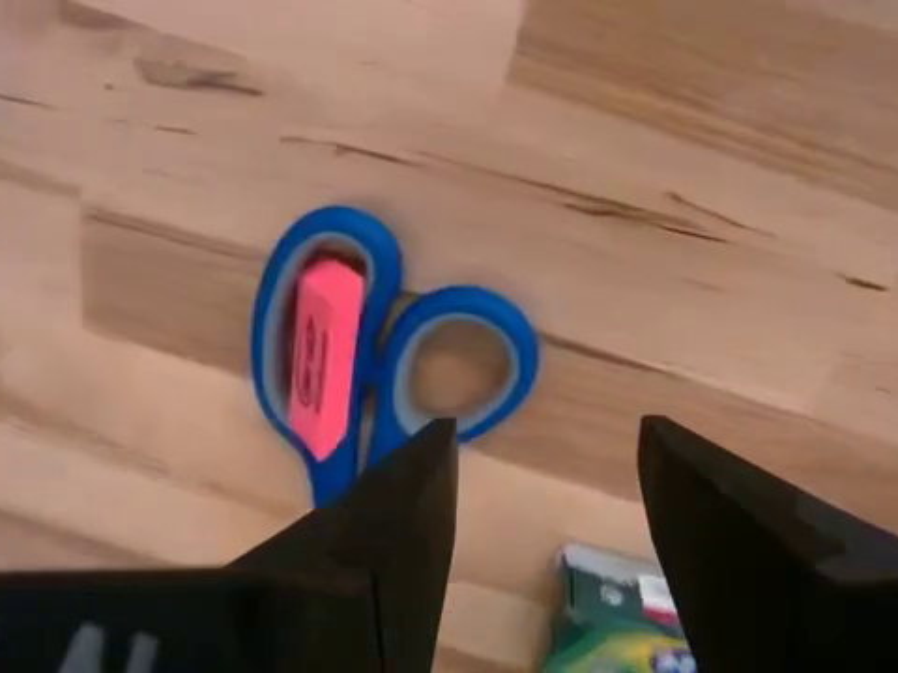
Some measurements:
To bring the yellow-green crayon box at [608, 608] to the middle of the view, should the viewport pan right or left?
Answer: right
If the small pink eraser at [328, 356] slid a bit rightward in the camera's view, would the room between it and the gripper become larger or smaller?
Answer: smaller
